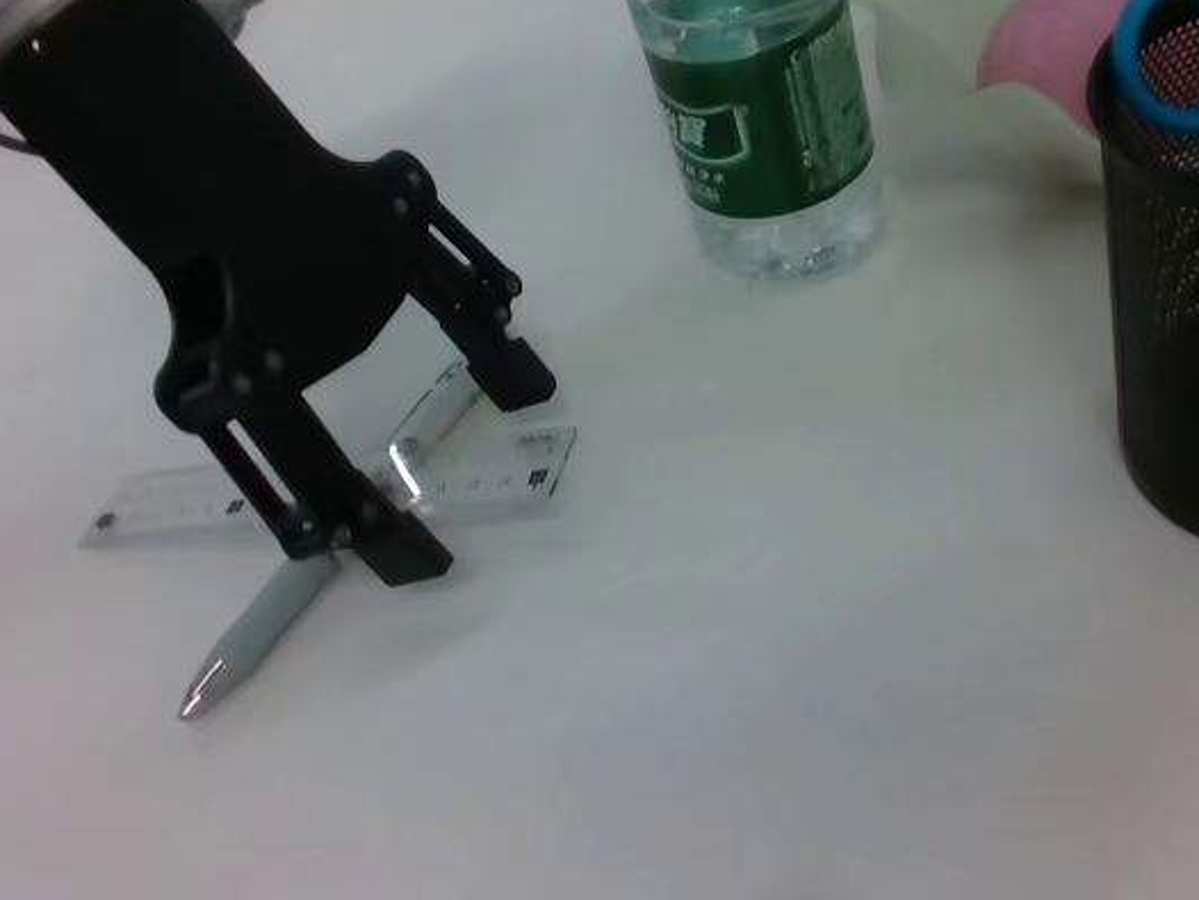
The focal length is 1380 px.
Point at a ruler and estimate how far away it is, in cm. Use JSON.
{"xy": [498, 472], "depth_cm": 38.9}
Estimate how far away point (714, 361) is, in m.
0.409
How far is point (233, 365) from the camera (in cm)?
30.9
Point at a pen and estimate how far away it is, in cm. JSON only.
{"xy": [267, 627], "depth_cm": 36.5}
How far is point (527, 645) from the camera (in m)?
0.347
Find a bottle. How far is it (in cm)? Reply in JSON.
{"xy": [751, 55], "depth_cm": 36.9}
